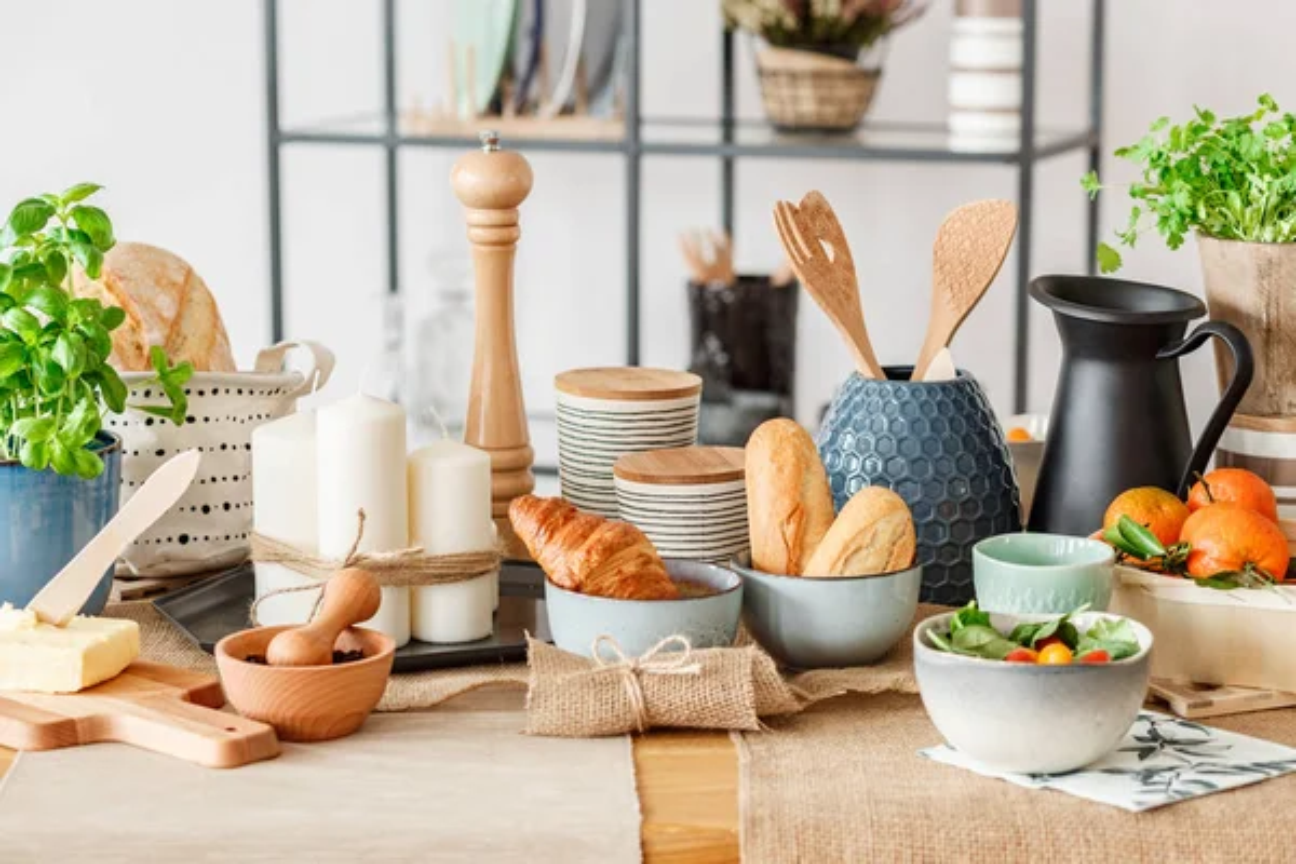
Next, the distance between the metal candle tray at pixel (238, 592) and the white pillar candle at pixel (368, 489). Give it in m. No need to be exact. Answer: Best guess: 0.2 m.
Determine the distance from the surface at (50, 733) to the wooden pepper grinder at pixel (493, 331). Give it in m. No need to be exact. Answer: About 0.5 m apart.
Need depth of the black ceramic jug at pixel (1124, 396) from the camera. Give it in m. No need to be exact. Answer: Estimated at 2.1 m.
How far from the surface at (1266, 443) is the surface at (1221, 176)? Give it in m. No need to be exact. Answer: Roughly 0.2 m.
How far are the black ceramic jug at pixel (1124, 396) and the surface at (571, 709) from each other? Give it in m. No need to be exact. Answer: I'd say 0.5 m.
